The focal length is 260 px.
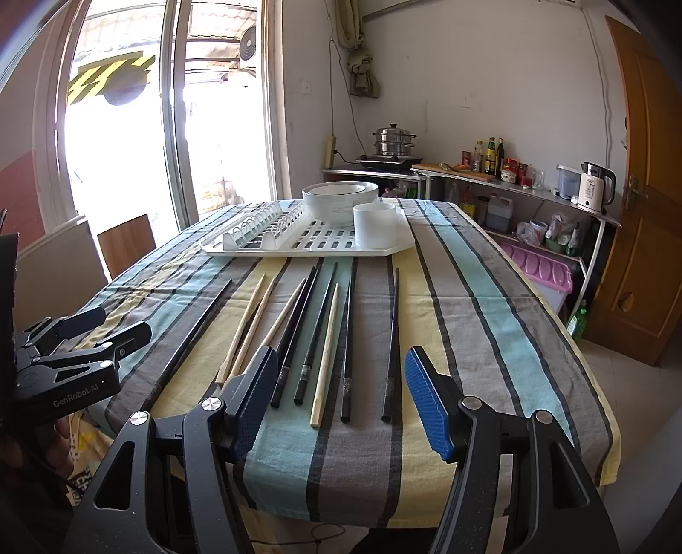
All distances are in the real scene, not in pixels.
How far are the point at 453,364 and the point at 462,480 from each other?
0.619 feet

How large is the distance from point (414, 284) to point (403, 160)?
1338 millimetres

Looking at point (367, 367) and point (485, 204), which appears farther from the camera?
point (485, 204)

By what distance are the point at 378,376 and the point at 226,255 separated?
0.33 metres

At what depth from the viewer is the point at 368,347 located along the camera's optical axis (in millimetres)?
245

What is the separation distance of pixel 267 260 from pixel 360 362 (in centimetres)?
25.7

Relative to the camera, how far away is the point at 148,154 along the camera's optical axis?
97.1 centimetres

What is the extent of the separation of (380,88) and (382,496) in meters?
2.23

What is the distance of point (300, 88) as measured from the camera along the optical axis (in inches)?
51.65

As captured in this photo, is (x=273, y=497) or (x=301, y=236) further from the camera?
(x=301, y=236)

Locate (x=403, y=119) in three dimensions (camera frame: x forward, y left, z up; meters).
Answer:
(1.624, -0.481, 1.241)

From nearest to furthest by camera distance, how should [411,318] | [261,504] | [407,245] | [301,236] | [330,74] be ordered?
[261,504] < [411,318] < [407,245] < [301,236] < [330,74]

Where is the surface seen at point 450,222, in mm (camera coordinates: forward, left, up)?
(564, -262, 150)

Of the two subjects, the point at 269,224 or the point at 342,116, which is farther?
the point at 342,116

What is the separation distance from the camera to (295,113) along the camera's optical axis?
1377 millimetres

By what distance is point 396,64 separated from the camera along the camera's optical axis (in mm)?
1409

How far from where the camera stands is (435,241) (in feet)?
1.51

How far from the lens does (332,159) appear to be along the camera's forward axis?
5.520ft

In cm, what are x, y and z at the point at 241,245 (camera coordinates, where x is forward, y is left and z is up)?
(45.6, 17.9, 7.4)

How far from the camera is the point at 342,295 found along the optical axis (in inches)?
12.63

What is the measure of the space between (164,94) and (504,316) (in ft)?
5.29

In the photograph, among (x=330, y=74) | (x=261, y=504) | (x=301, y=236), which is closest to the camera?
(x=261, y=504)

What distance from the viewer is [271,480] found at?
0.440 ft
